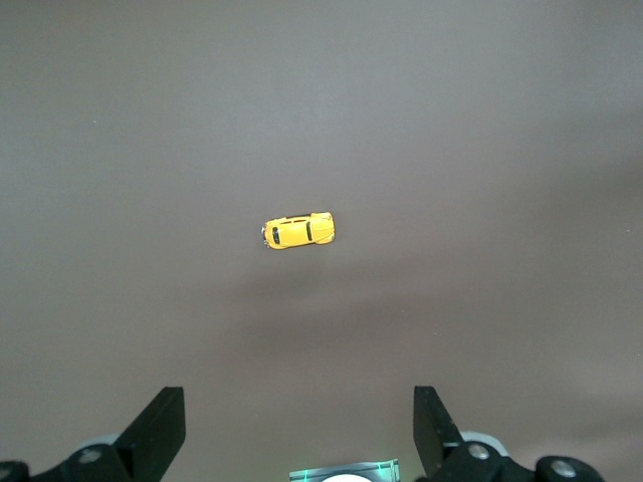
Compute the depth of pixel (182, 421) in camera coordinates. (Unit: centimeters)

15.1

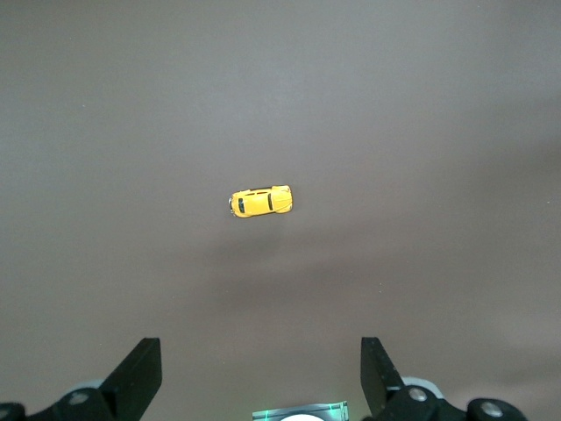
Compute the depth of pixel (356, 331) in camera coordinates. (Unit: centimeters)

66.0

